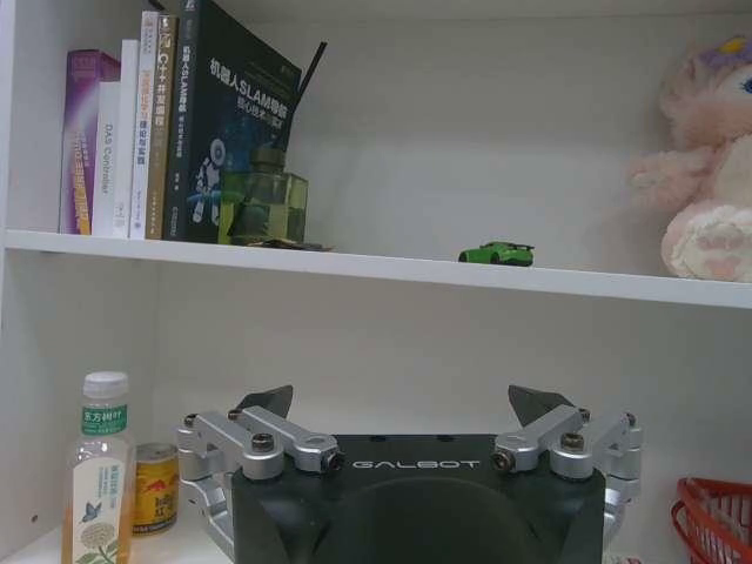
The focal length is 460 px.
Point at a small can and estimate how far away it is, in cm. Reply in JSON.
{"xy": [158, 478], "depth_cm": 52.9}
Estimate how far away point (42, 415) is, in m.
0.514
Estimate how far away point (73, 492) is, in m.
0.446
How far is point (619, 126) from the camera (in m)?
0.557
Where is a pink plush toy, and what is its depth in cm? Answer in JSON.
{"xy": [703, 179], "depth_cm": 45.3}
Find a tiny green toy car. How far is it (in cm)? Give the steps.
Pixel: (497, 252)
Opposite edges: (465, 251), (533, 255)
Apparent span = √((533 − 465)² + (255 − 251)²) = 68 px
Actual span ≈ 6.8 cm
Distance = focal length × actual span ÷ apparent span = 460 × 6.8 ÷ 68 = 46.0 cm
